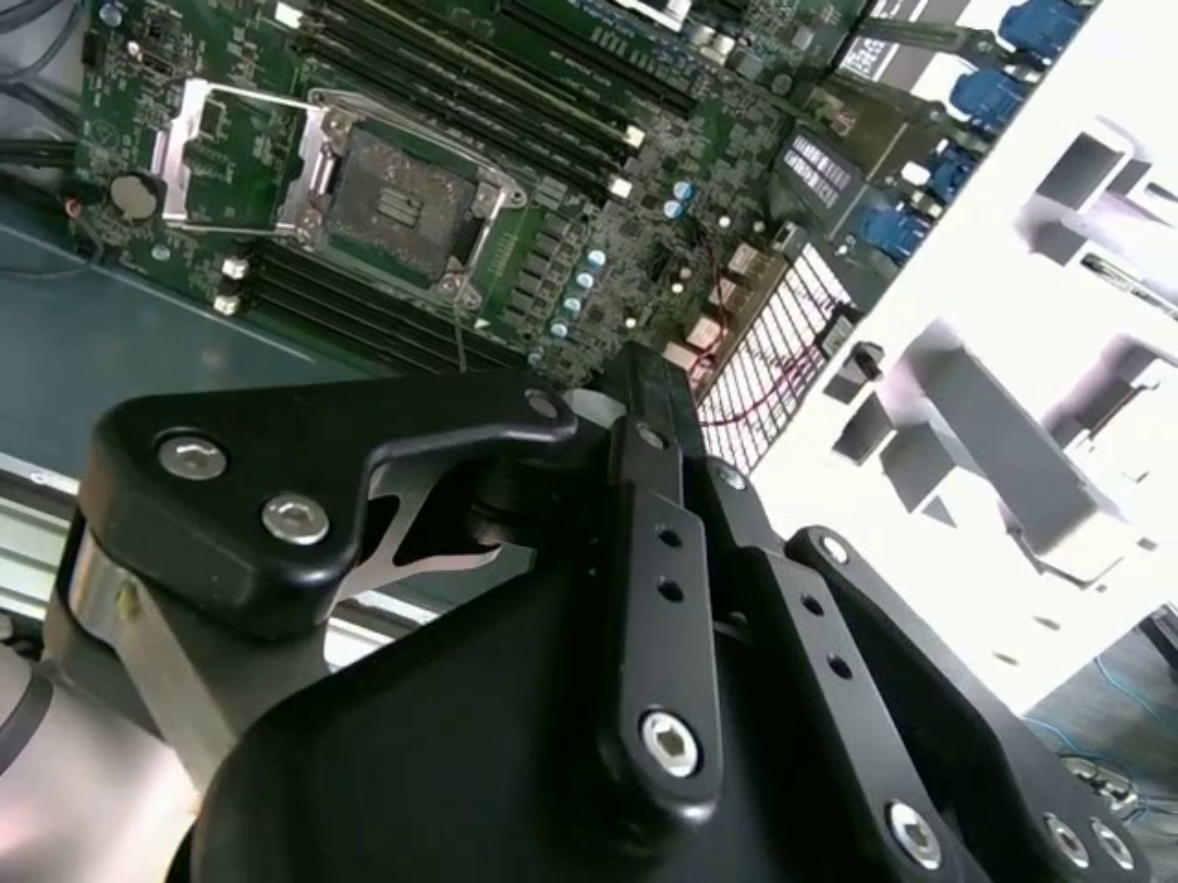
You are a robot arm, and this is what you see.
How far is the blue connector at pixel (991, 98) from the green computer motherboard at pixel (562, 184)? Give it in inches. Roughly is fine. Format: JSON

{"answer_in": 7}

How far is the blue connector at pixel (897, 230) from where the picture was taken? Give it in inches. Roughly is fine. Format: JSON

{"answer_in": 9}

